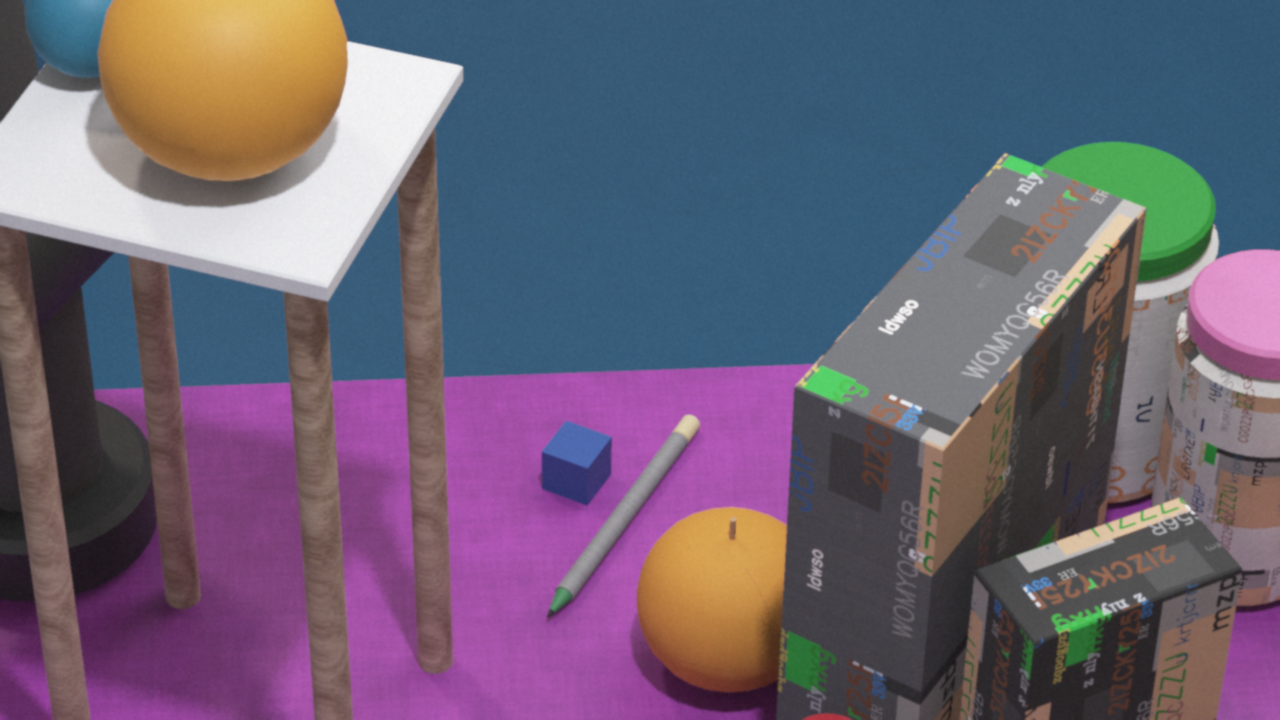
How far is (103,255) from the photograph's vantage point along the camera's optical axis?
55.72 inches

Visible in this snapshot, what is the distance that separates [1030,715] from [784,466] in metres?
0.292

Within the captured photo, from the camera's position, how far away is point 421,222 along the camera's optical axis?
4.255ft

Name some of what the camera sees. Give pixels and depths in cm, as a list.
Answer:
- cube (576, 462): 151.5 cm

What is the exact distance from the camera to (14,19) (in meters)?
1.335

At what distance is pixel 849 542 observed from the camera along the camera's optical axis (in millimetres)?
1293

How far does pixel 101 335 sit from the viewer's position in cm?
258.4

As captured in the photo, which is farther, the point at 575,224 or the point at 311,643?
the point at 575,224

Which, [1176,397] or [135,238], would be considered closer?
[135,238]

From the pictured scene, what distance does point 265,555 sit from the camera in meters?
1.503

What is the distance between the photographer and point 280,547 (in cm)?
150.6

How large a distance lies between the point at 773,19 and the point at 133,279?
155.6cm

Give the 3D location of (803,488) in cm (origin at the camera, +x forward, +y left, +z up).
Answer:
(129.0, -5.8, -4.6)

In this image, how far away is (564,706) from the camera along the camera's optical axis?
1.442 m

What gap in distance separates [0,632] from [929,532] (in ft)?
1.365

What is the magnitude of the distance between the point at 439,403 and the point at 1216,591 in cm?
29.7

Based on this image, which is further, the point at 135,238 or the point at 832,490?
the point at 832,490

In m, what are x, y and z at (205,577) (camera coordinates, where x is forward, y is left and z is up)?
(1.493, 0.179, -0.090)
